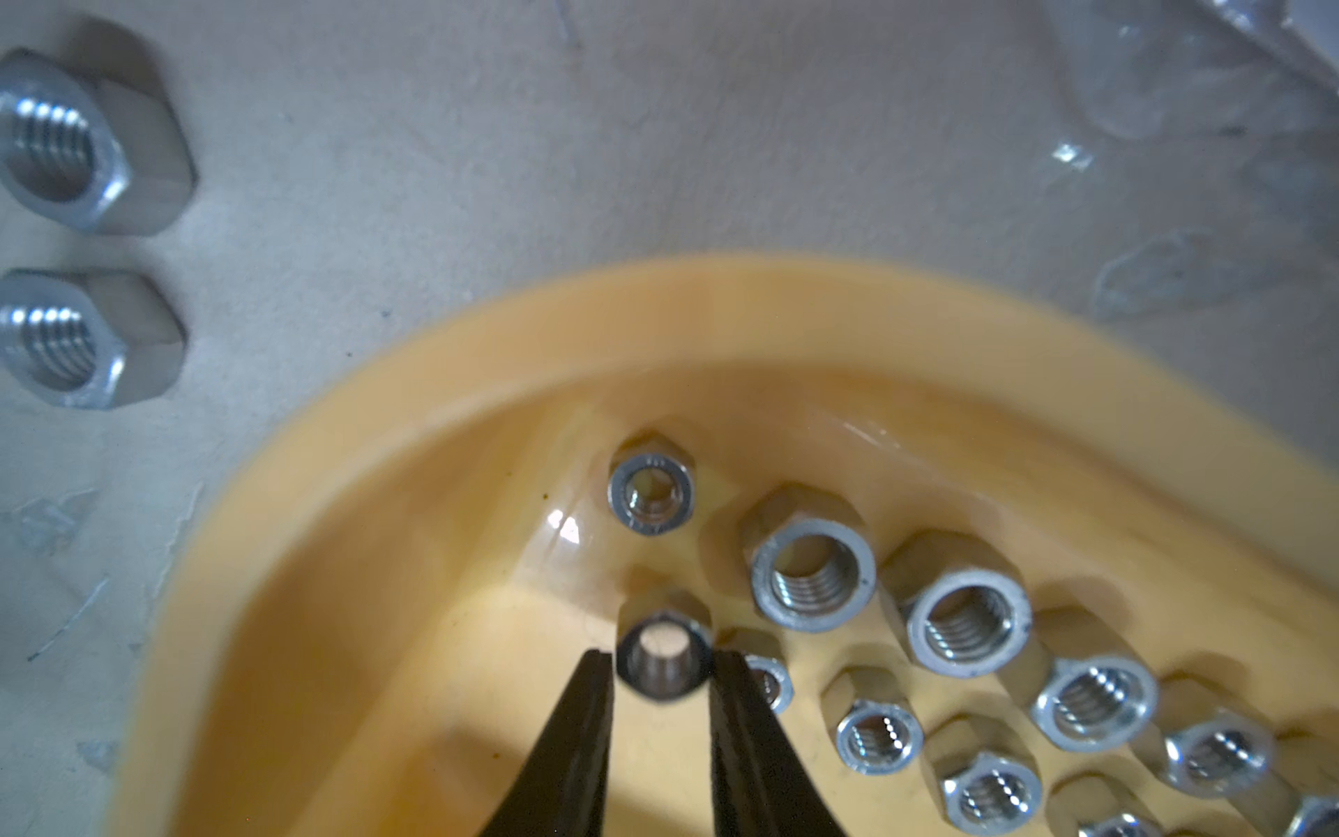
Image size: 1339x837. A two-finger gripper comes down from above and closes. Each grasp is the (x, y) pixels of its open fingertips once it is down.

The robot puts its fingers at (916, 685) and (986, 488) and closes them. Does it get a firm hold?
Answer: Yes

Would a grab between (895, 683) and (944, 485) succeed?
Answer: Yes

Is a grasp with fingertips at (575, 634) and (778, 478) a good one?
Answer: No

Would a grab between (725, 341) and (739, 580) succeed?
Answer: No

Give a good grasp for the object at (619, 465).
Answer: [[631, 356], [669, 588]]

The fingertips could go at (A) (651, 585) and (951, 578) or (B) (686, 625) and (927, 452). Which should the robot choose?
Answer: B

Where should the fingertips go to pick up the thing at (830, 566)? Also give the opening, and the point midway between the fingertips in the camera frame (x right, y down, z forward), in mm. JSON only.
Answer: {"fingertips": [[732, 657], [882, 419]], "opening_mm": 60, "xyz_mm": [30, 27, 101]}

